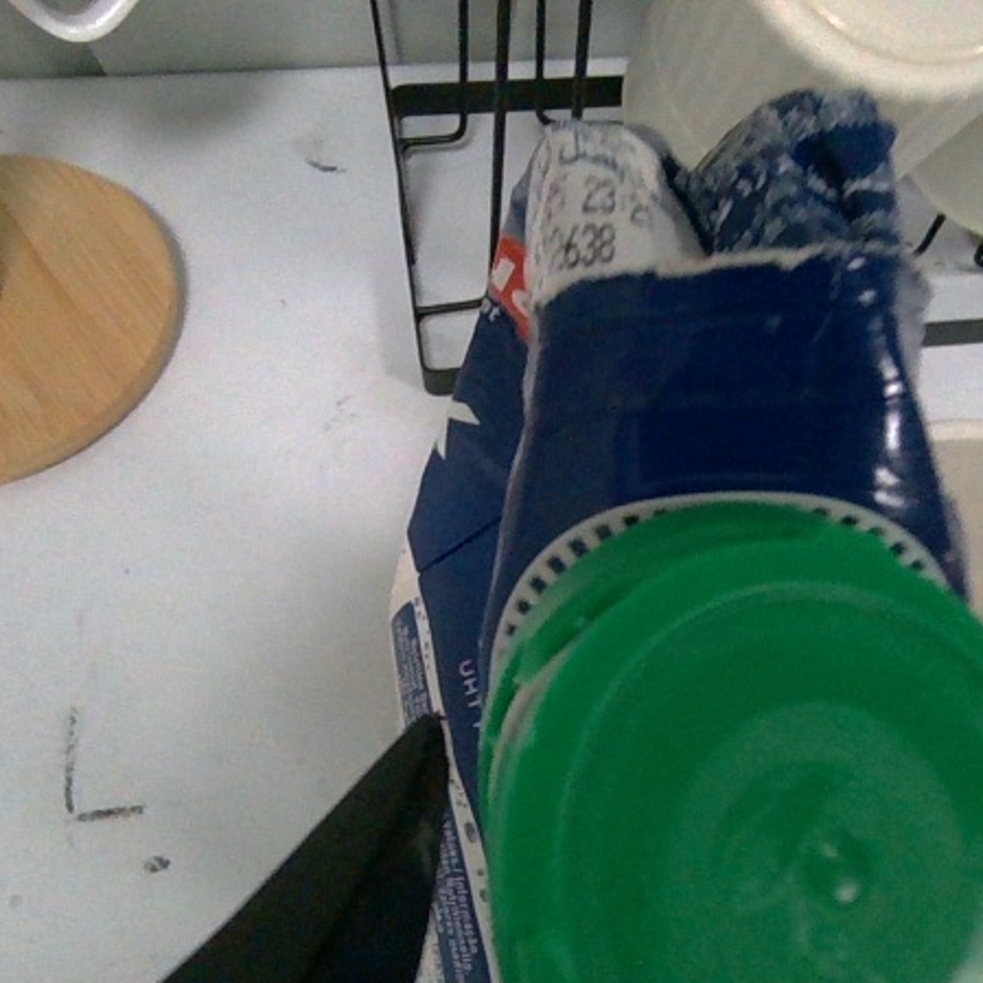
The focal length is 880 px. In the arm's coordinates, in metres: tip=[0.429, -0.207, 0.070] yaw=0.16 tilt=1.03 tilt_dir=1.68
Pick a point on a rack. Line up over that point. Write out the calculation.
Rack: pixel (478, 93)
Spot straight below the gripper: (645, 722)
Error right in the image ≈ -0.036 m
Error up in the image ≈ 0.279 m
Image right, in the arm's axes = (cos(yaw), sin(yaw)) = (cos(0.16), sin(0.16)) = (0.987, 0.159)
Image up, in the arm's axes = (-sin(yaw), cos(yaw)) = (-0.159, 0.987)
Move = error right * image right + error up * image up = -0.036 * (0.987, 0.159) + 0.279 * (-0.159, 0.987) = (-0.080, 0.270) m
Target = tip + move = (0.429, -0.207) + (-0.080, 0.270) = (0.349, 0.063) m
Length of the move = sqrt((-0.080)^2 + 0.270^2) = 0.282 m
Already lined up (within 0.02 m)? 0.282 >= 0.02, so no
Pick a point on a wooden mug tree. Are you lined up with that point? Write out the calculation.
Wooden mug tree: pixel (22, 274)
Spot straight below the gripper: (645, 722)
Error right in the image ≈ -0.174 m
Error up in the image ≈ 0.175 m
Image right, in the arm's axes = (cos(yaw), sin(yaw)) = (cos(0.16), sin(0.16)) = (0.987, 0.159)
Image up, in the arm's axes = (-sin(yaw), cos(yaw)) = (-0.159, 0.987)
Move = error right * image right + error up * image up = -0.174 * (0.987, 0.159) + 0.175 * (-0.159, 0.987) = (-0.200, 0.145) m
Target = tip + move = (0.429, -0.207) + (-0.200, 0.145) = (0.229, -0.062) m
Length of the move = sqrt((-0.200)^2 + 0.145^2) = 0.247 m
Lined up (within 0.02 m)? 0.247 >= 0.02, so no
